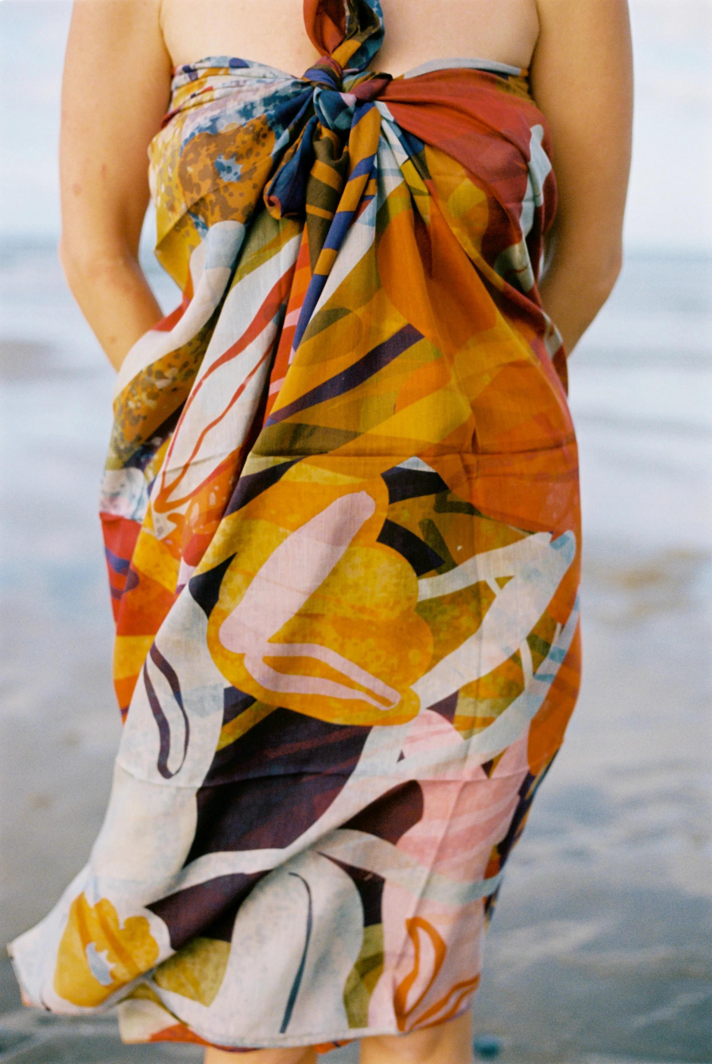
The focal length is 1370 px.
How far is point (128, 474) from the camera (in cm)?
140.1
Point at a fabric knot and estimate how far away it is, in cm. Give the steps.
Pixel: (342, 90)
Opposite edges: (314, 96), (391, 80)
Apparent size = √((391 − 314)² + (96 − 80)²) = 79 px
Actual size ≈ 7.0 cm
Distance = focal length × actual size / apparent size = 1370 × 7.0 / 79 = 121.4 cm
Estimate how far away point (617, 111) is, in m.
1.376
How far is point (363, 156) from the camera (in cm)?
120.6
